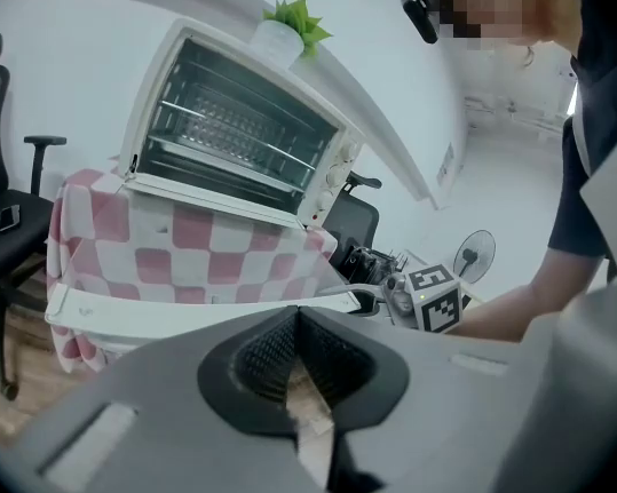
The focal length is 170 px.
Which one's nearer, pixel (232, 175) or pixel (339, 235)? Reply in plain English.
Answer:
Pixel (232, 175) is the nearer one.
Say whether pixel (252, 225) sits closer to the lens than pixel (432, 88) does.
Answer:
Yes
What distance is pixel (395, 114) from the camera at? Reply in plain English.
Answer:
Looks like 950 mm.
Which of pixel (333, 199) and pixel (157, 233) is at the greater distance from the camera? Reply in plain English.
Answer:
That's pixel (333, 199).
